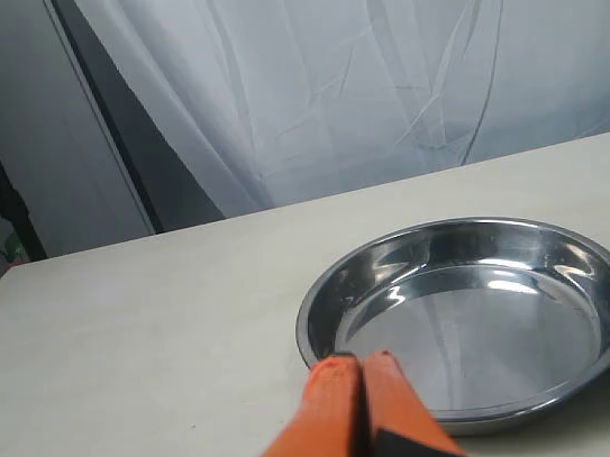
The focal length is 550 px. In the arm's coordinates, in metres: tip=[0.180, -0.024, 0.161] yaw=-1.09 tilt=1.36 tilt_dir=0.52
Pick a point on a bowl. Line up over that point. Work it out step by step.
Bowl: pixel (470, 320)
Going straight down, the gripper lands: below the picture
Gap right in the picture ≈ 0.050 m
Gap up in the picture ≈ 0.236 m
Picture right, in the arm's axes = (cos(yaw), sin(yaw)) = (cos(-1.09), sin(-1.09)) = (0.462, -0.887)
Picture up, in the arm's axes = (-sin(yaw), cos(yaw)) = (0.887, 0.462)
Move = gap right × picture right + gap up × picture up = 0.050 × (0.462, -0.887) + 0.236 × (0.887, 0.462) = (0.232, 0.065) m
Goal = tip + move = (0.180, -0.024) + (0.232, 0.065) = (0.412, 0.041) m
Distance to move = √(0.232² + 0.065²) = 0.241 m
Lined up before the move (within 0.02 m)? 0.241 ≥ 0.02, so no
